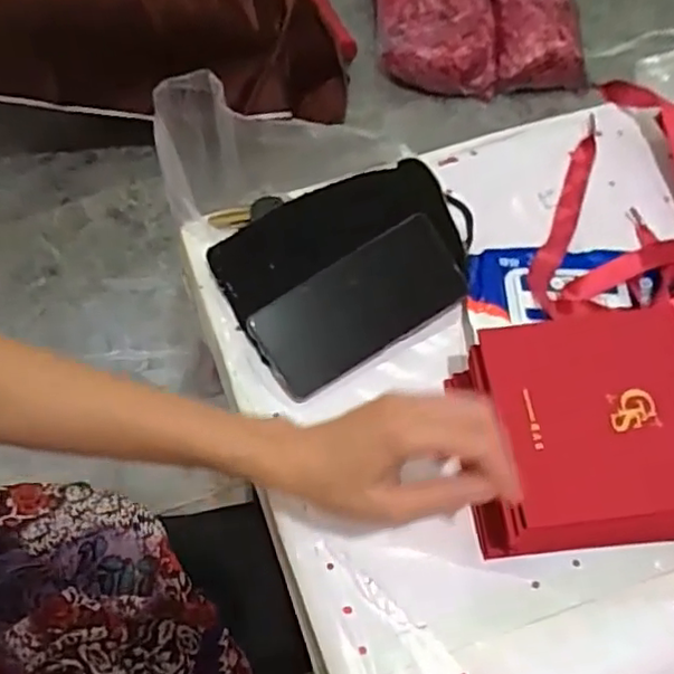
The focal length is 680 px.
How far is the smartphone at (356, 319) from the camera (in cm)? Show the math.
Edge pixels: (265, 363), (448, 252)
Actual size across the line of sight ≈ 16.6 cm
Size in the image = √((448 − 265)² + (363 − 252)²) = 214 px
Distance from the camera = focal length × actual size / size in the image = 680 × 16.6 / 214 = 52.7 cm
